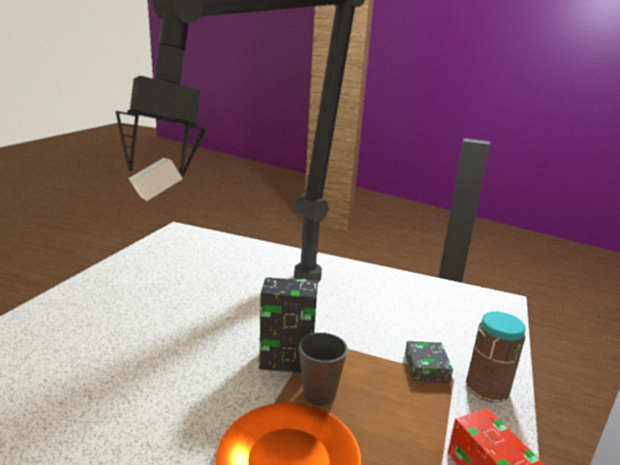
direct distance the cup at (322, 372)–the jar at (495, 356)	11.9 in.
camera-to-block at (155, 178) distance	31.6 in.
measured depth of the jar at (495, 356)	32.6 in.
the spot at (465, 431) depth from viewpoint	27.9 in.
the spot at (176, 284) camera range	47.0 in.
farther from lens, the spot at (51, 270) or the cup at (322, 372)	The spot at (51, 270).
